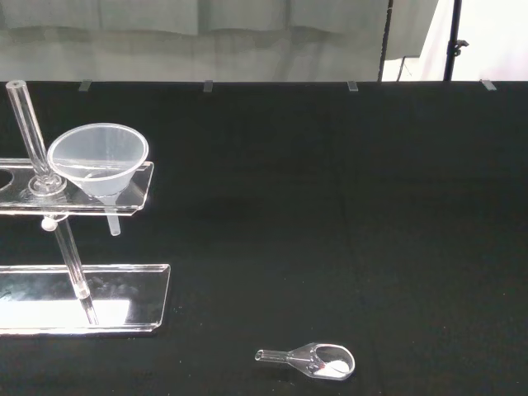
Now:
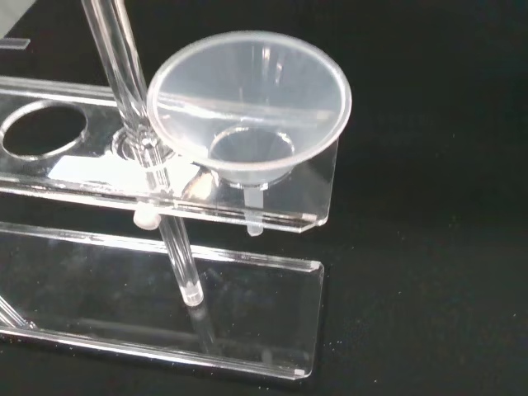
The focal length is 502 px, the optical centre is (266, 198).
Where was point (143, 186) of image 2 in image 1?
[46, 202]
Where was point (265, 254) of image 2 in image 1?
[132, 264]
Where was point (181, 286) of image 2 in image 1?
[74, 284]
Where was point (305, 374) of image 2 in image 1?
[157, 325]
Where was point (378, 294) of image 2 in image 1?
[205, 278]
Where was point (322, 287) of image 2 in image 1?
[169, 278]
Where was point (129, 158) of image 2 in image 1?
[38, 190]
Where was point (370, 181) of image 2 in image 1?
[203, 216]
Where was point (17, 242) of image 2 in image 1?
out of view
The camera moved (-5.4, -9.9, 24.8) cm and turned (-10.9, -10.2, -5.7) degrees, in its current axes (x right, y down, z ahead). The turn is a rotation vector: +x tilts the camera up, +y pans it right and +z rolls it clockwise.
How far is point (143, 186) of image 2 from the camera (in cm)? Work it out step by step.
Same point in image 1: (46, 202)
Lens distortion: small
Without the rotation = (46, 202) rotated by (10.9, 10.2, 5.7) degrees = (148, 91)
Disparity in y = 91 - 186 = -95 px
Pixels from centre = 91 - 198 = -107 px
Depth = (focal length * move down - pixels from centre * move ahead) / disparity = (502 * (-9.9) - (-107) * 24.8) / (-95) = (-4969.8 - (-2653.6)) / (-95) = -2316.2 / (-95) = 24.4 cm
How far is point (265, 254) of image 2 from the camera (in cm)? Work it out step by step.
Same point in image 1: (132, 264)
Lens distortion: small
Without the rotation = (132, 264) rotated by (10.9, 10.2, 5.7) degrees = (224, 159)
Disparity in y = 159 - 254 = -95 px
Pixels from centre = 159 - 198 = -39 px
Depth = (focal length * move down - pixels from centre * move ahead) / disparity = (502 * (-9.9) - (-39) * 24.8) / (-95) = (-4969.8 - (-967.2)) / (-95) = -4002.6 / (-95) = 42.1 cm
